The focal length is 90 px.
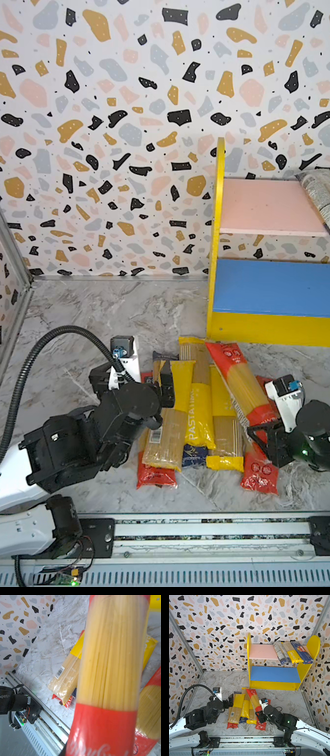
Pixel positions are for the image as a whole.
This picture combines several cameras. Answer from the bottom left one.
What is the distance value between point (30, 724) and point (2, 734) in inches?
7.33

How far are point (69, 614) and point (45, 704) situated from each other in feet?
1.504

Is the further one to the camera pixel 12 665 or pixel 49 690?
pixel 12 665

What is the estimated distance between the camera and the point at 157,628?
251 mm

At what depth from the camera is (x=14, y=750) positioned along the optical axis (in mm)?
407

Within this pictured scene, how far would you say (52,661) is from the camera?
1.542 feet

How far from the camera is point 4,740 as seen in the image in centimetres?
46.0

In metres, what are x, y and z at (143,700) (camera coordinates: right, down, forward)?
(0.151, 0.056, 0.198)

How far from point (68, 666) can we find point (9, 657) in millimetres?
534

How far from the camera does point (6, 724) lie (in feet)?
1.617

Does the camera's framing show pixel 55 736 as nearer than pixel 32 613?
Yes

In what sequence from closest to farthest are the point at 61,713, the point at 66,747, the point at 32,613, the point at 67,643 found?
the point at 66,747
the point at 61,713
the point at 67,643
the point at 32,613

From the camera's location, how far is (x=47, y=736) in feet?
1.130

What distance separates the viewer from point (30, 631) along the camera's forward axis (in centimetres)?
66.3

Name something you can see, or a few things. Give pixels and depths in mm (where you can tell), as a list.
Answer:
- barcode (59, 672): 297 mm
- red spaghetti bag (109, 664)

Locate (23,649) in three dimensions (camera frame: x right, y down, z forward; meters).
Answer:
(-0.367, -0.165, 0.672)

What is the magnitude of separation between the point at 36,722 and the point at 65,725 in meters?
0.143

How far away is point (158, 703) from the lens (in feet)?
0.583
